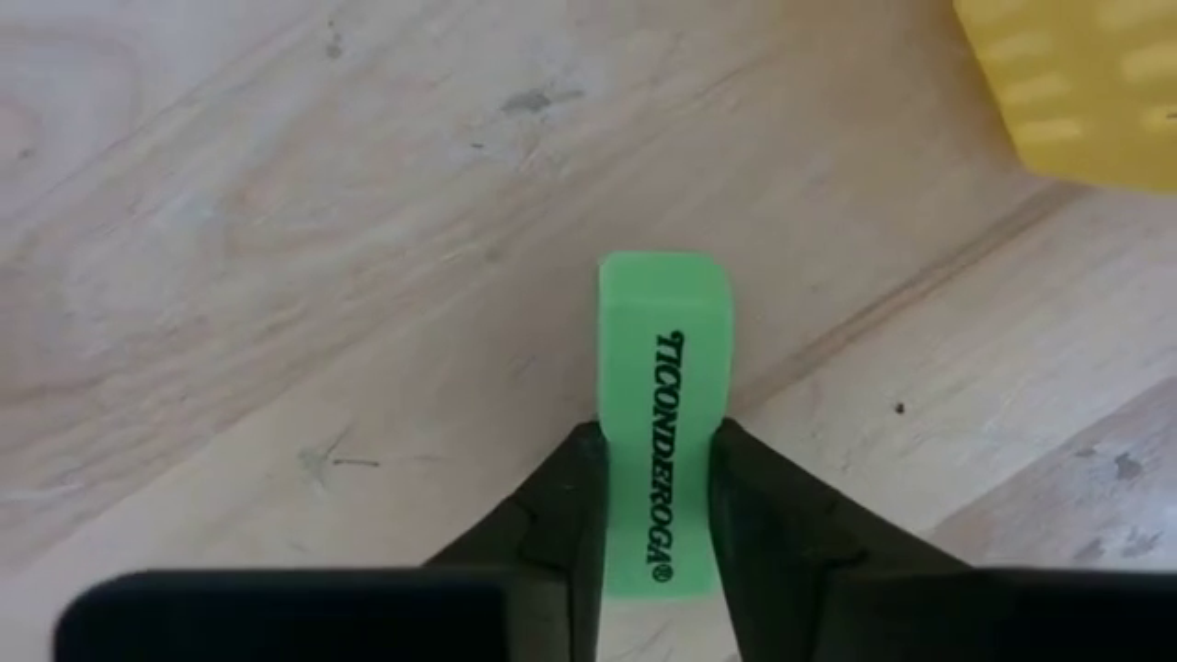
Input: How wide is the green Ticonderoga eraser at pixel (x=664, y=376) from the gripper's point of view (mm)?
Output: 18
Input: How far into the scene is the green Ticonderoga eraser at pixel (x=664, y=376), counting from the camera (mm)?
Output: 90
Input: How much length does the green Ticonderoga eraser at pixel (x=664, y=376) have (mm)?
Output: 56
